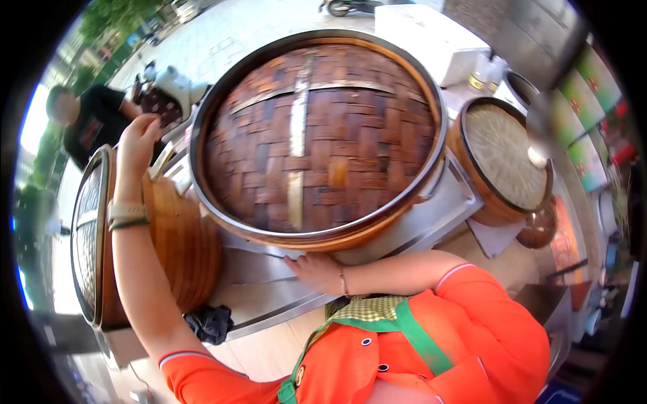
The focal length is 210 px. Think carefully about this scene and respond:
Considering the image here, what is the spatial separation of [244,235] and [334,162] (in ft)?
0.462

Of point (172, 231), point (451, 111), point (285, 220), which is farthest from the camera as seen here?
point (451, 111)

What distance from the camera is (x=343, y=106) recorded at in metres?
0.248

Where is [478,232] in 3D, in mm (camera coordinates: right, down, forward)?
(487, 76, 545)

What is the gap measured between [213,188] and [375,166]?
0.241 meters

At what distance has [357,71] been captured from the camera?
265 millimetres

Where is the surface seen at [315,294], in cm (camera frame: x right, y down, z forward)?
(-3.3, 20.0, 45.2)

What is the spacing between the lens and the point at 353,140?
24.6 cm

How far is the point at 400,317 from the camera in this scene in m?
0.212

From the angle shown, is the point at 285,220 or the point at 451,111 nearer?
the point at 285,220

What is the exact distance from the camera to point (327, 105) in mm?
250

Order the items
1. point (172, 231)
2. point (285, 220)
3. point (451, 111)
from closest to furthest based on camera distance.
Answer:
point (285, 220), point (172, 231), point (451, 111)

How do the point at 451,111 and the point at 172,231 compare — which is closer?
the point at 172,231

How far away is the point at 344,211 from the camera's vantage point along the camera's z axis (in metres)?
0.245

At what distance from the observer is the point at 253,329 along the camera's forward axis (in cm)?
44.4

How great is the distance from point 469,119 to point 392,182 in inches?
19.60

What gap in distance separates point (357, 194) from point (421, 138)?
0.122 meters

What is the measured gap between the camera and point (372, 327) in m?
0.214

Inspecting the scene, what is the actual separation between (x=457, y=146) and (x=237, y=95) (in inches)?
22.51

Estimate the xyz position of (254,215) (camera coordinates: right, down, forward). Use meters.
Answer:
(-0.100, 0.009, 0.263)

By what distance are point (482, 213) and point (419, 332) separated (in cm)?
52.0

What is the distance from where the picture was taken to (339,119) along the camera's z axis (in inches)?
9.74
